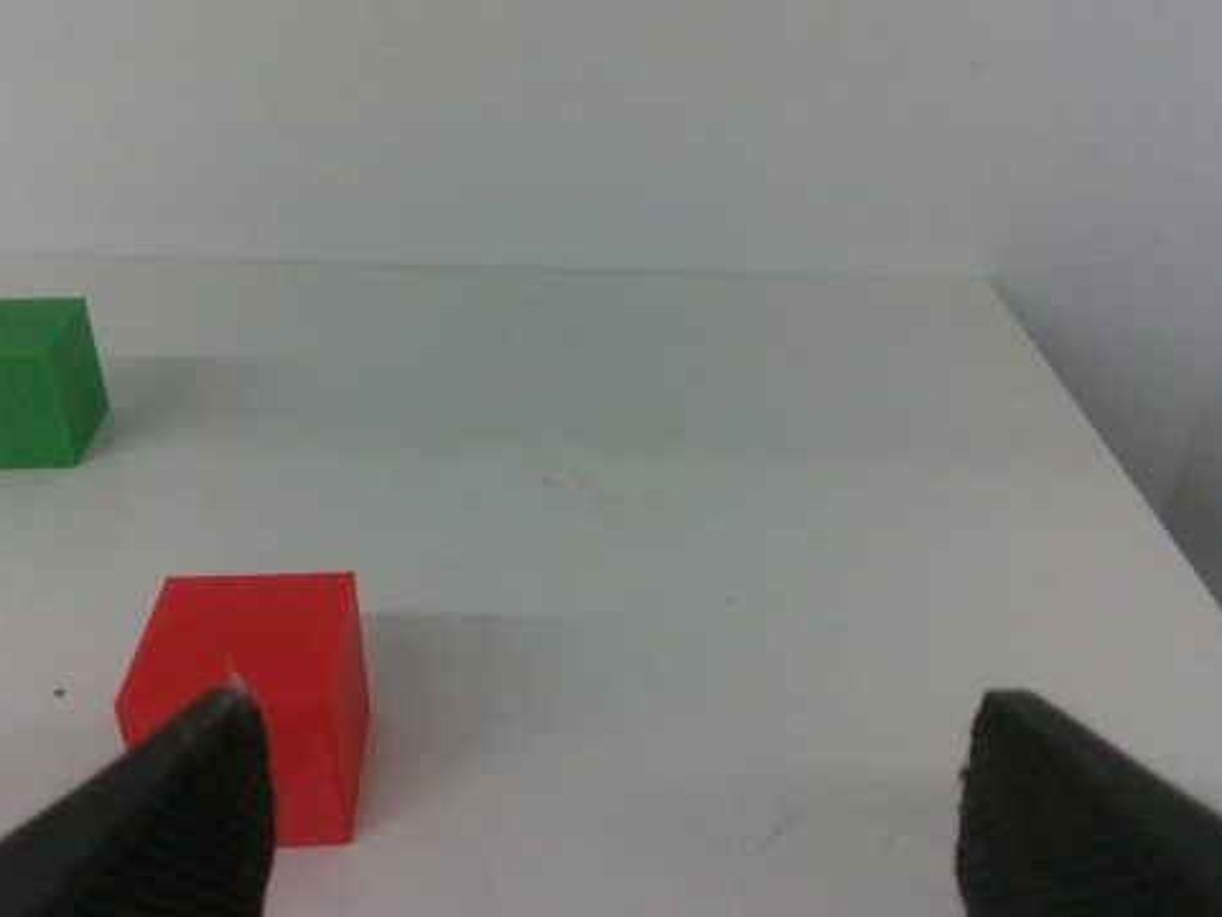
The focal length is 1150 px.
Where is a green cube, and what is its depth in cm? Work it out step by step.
Location: (6, 383)
Endpoints: (8, 299), (8, 469)
Span in pixels = 469 - 299 = 170 px
Real span ≈ 6.8 cm
Distance from the camera = focal length · real span / span in pixels = 1150 · 6.8 / 170 = 46.0 cm
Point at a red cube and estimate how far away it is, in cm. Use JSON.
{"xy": [299, 643], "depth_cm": 28.6}
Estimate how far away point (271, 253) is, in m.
0.637
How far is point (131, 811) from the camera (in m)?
0.087
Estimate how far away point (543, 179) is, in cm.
61.7
